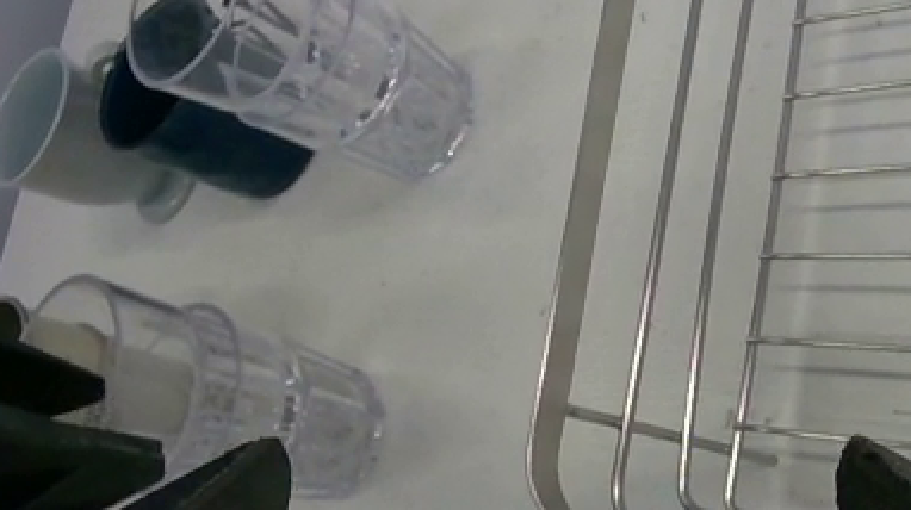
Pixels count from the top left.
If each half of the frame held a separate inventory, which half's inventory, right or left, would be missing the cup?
right
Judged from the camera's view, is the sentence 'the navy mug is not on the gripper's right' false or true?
true
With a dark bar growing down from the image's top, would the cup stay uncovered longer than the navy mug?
no
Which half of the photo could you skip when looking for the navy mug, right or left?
right
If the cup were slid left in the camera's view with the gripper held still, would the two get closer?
no
